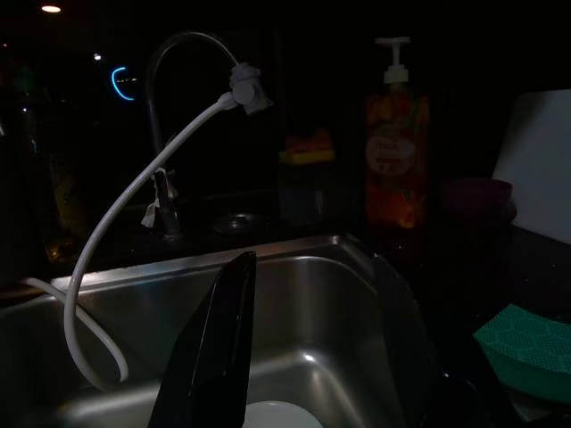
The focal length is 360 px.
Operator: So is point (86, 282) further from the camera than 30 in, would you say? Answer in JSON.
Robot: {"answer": false}
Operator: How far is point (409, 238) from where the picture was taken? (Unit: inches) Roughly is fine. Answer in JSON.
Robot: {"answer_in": 20}
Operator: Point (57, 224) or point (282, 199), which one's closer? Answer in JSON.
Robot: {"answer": "point (57, 224)"}
